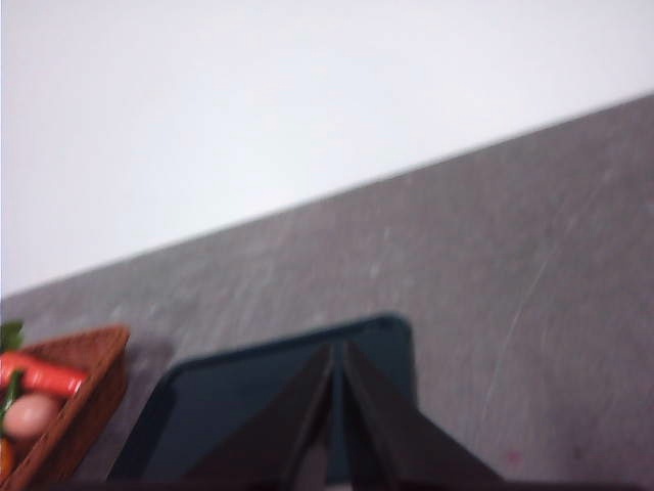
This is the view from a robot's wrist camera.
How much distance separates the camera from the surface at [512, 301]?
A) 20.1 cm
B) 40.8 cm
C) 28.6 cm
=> B
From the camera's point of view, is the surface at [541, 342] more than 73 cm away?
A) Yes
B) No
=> B
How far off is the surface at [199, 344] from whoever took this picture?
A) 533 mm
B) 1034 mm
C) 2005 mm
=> A
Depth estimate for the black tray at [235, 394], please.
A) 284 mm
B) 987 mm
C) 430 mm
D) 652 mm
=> C
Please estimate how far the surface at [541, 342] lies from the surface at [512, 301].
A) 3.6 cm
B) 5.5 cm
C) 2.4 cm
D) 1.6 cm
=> B
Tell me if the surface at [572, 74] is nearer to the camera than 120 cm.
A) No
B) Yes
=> B
